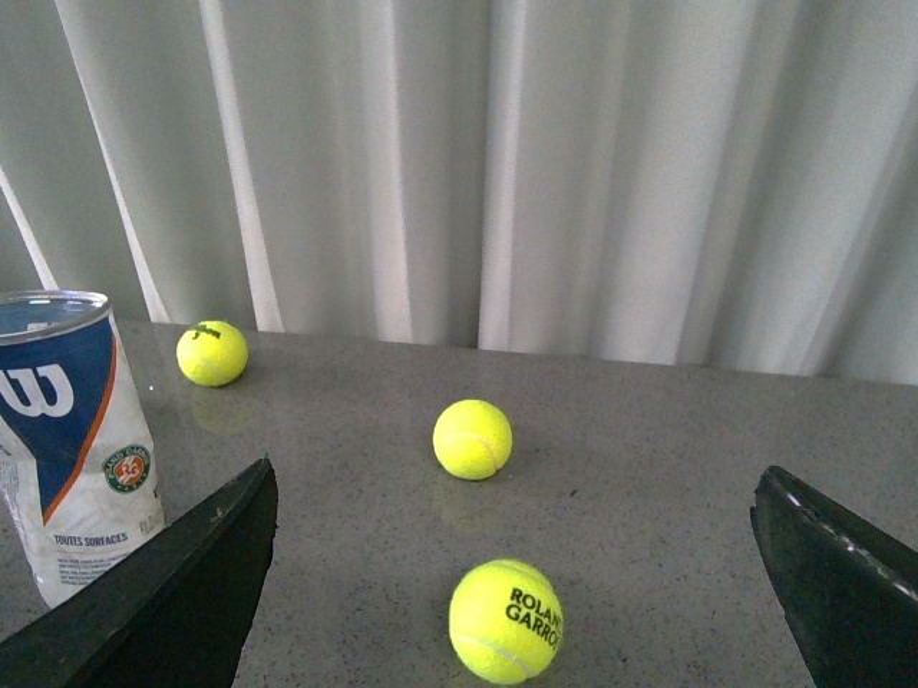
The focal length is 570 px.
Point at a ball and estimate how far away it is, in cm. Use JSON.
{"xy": [507, 618], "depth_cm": 30.4}
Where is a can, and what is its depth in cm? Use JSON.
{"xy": [72, 439], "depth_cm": 28.9}
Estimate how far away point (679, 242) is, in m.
0.59
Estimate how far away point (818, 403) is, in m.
0.61
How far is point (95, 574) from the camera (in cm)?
33.4
